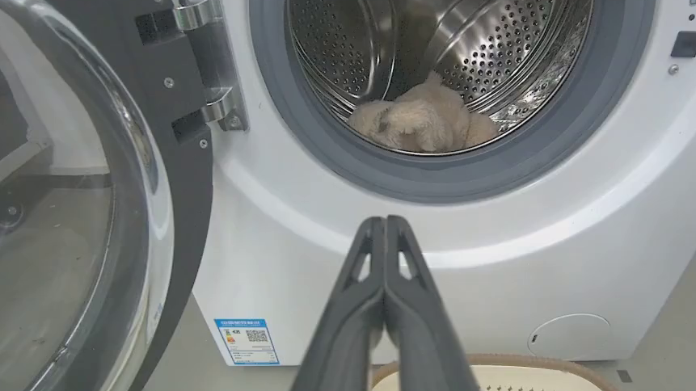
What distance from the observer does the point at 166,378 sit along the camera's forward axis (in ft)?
2.068

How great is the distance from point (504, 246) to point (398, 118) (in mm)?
195

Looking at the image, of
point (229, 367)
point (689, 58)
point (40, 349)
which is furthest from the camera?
point (229, 367)

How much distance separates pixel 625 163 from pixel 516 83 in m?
0.341

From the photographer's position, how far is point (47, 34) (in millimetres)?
173

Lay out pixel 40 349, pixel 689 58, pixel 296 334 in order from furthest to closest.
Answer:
pixel 296 334 → pixel 689 58 → pixel 40 349

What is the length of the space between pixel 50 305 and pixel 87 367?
0.167ft

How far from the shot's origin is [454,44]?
0.681 m

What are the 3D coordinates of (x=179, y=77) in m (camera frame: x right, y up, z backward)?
(-0.125, 0.087, -0.310)

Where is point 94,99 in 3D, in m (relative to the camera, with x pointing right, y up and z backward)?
(-0.116, 0.044, -0.194)

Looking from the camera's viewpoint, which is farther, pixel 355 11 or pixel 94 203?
pixel 355 11

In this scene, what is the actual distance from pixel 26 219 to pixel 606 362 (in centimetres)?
71.4

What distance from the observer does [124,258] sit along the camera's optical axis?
27.6 cm

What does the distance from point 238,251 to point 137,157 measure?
26.1 cm

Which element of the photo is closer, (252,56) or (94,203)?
(94,203)

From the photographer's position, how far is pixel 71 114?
229 mm

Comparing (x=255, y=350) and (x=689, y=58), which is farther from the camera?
(x=255, y=350)

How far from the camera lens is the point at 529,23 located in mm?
634

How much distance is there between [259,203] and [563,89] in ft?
1.118

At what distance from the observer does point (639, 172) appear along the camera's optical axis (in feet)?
1.199

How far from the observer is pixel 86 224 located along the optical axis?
27.8cm

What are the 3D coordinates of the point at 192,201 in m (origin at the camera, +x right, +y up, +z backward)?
(-0.128, -0.005, -0.344)

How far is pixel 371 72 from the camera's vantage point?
727 millimetres
